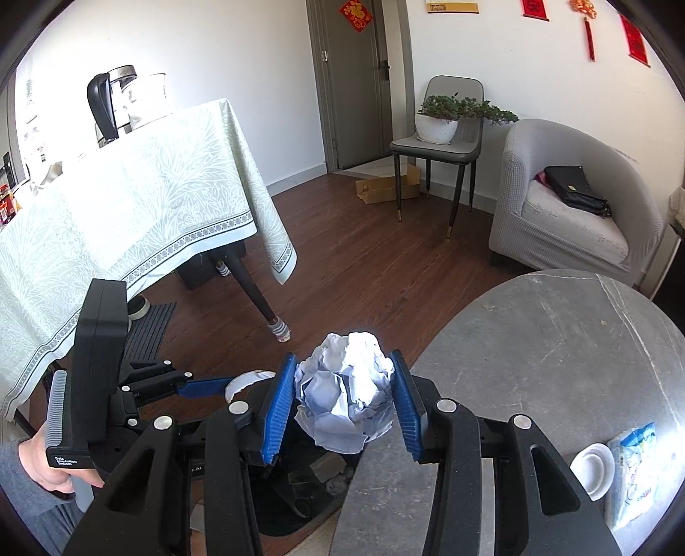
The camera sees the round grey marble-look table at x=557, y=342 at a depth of 0.157 m.
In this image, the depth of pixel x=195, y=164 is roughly 0.381 m.
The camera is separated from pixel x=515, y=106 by 0.900 m.
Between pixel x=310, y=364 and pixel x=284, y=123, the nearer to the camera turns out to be pixel x=310, y=364.
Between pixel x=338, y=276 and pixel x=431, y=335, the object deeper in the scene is pixel x=338, y=276.
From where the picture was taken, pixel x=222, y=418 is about 0.066 m away.
